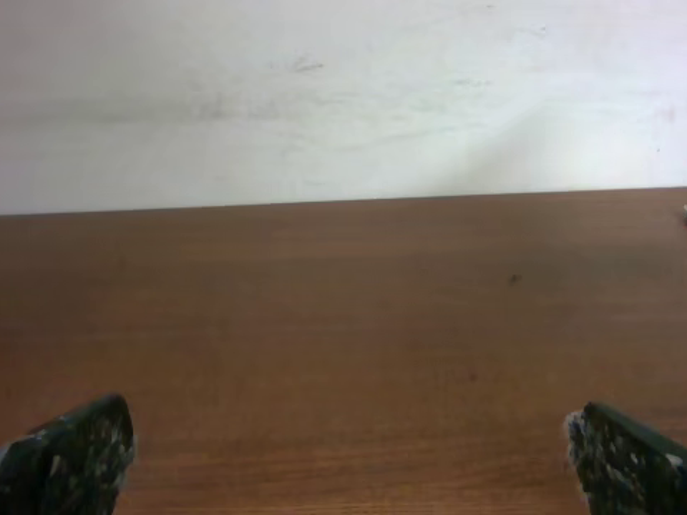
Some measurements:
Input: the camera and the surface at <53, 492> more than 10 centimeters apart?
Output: No.
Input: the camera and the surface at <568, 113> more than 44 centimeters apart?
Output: Yes.
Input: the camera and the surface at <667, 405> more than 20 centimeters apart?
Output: Yes.
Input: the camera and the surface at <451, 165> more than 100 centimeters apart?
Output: No.
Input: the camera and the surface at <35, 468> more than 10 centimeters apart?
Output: No.
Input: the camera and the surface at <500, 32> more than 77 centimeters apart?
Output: No.
